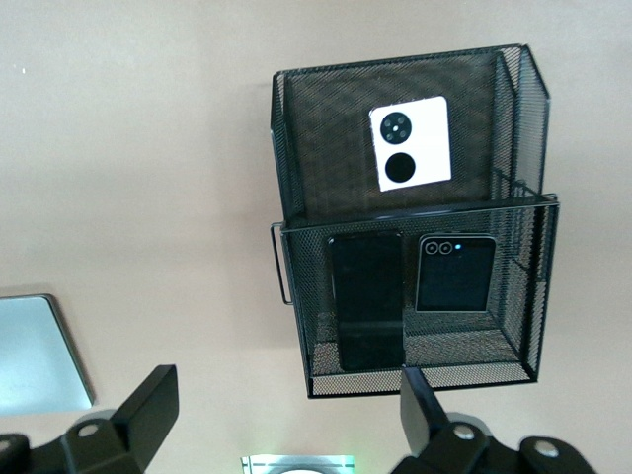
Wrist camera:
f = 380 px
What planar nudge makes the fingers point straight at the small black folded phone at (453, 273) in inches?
right by 5.7 inches and up by 0.1 inches
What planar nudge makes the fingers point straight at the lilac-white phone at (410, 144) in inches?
right by 4.1 inches and up by 5.0 inches
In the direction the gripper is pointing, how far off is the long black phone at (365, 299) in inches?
8.9 inches
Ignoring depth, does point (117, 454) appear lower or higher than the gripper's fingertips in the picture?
lower
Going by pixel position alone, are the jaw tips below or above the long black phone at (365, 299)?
below
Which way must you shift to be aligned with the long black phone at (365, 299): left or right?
right
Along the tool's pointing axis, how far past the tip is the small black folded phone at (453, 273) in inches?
8.2 inches
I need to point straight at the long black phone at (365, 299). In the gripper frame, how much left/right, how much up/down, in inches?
right by 2.4 inches and down by 1.2 inches
